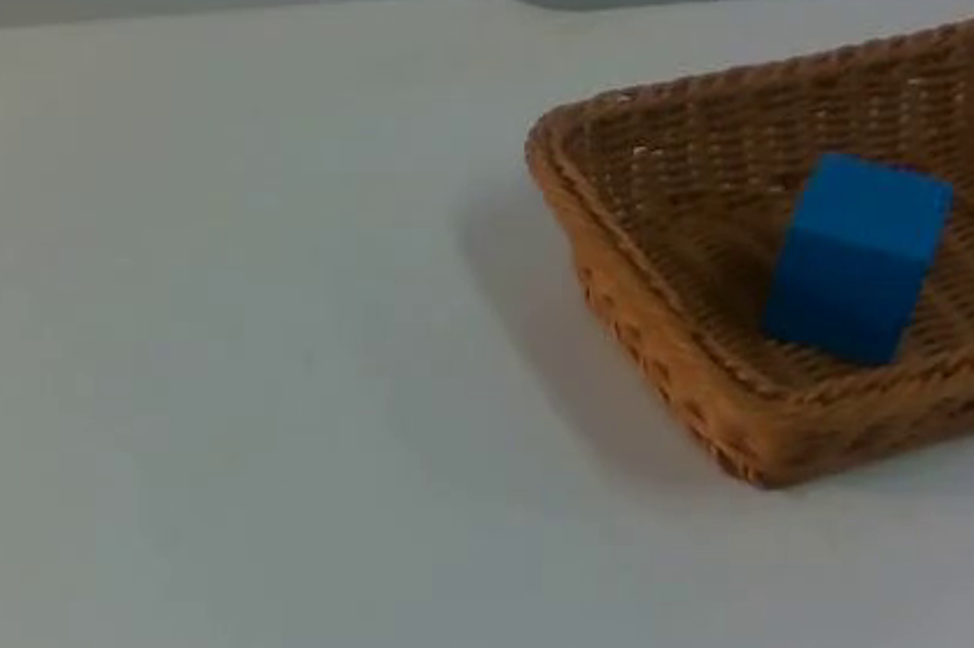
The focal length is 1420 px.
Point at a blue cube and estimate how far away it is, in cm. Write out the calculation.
Location: (870, 220)
Opposite edges: (825, 349), (887, 166)
Span in pixels = sqrt((887 - 825)^2 + (349 - 166)^2) = 193 px
Physical span ≈ 6.9 cm
Distance from the camera = focal length * physical span / span in pixels = 1420 * 6.9 / 193 = 50.8 cm
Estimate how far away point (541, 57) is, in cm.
71.0
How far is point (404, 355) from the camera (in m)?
0.573
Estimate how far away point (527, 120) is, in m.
0.674
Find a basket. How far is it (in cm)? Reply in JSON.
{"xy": [672, 180], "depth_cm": 59.3}
